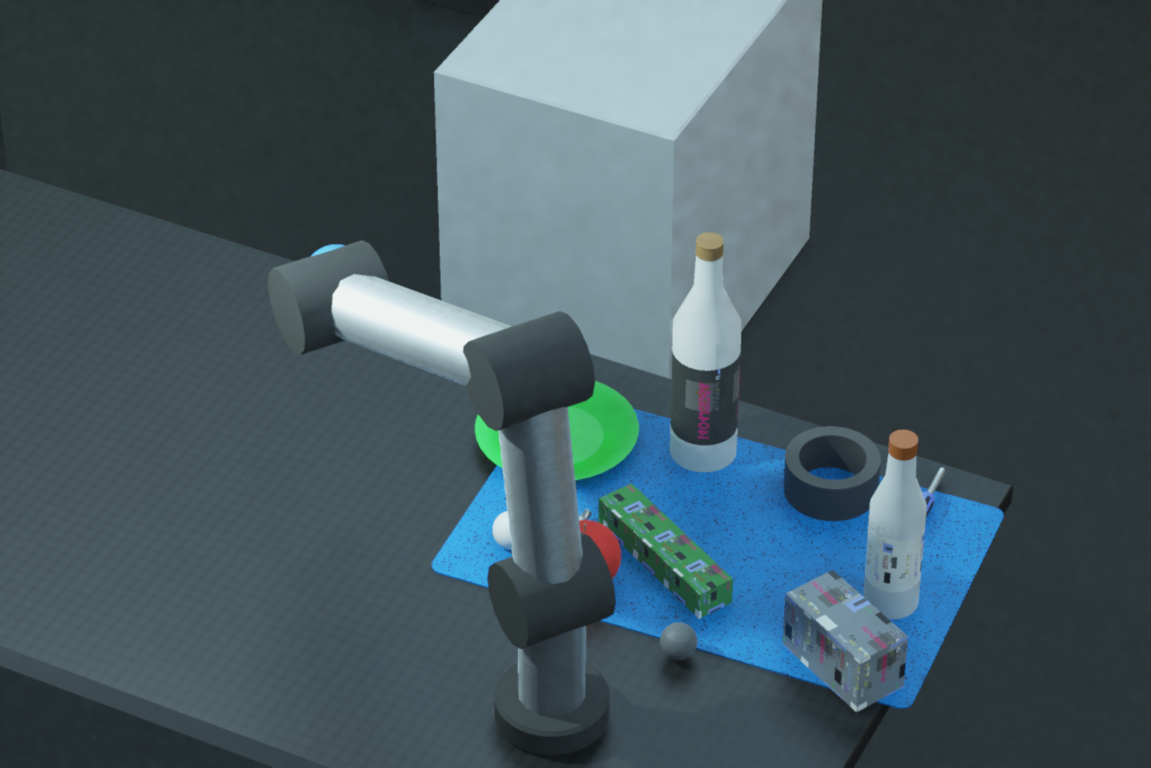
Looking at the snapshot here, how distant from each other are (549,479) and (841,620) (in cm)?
40.5

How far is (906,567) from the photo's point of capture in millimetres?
3650

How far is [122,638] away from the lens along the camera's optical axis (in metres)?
3.678

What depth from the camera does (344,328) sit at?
344.1cm

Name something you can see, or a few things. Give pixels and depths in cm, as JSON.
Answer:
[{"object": "box", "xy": [844, 640], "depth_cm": 356.3}]

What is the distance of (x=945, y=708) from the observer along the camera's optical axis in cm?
486.1

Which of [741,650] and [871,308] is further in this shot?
[871,308]

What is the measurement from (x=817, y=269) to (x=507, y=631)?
2.251 metres

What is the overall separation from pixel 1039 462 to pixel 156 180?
5.251 feet

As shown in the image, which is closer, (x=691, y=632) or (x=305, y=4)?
(x=691, y=632)

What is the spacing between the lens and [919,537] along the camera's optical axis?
363.4 centimetres

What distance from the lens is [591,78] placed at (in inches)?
199.59

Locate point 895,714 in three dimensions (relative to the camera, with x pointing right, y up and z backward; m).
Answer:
(0.452, -0.468, -4.851)

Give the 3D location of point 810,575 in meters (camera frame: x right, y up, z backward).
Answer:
(0.257, -0.209, -3.751)

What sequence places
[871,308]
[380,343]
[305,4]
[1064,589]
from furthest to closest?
[305,4] > [871,308] > [1064,589] > [380,343]

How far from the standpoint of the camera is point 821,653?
3.603 meters

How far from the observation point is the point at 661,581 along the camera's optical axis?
3.738 m

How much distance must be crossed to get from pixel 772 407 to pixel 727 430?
1.519m
